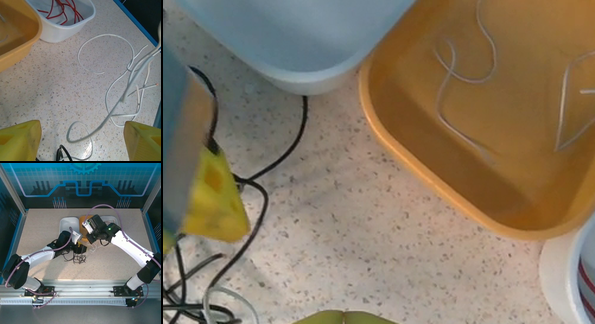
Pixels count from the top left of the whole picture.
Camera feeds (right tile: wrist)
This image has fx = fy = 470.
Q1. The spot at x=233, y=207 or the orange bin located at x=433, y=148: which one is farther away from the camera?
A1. The orange bin located at x=433, y=148.

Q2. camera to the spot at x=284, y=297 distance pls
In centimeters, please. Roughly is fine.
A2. ~31 centimeters.

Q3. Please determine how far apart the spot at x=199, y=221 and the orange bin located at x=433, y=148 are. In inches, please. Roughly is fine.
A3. ~8 inches.

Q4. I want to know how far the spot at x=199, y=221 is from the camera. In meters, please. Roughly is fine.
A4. ~0.18 meters.

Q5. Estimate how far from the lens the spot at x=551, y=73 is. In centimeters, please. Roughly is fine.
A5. ~36 centimeters.

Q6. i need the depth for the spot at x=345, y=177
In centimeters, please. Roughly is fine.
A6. ~33 centimeters.

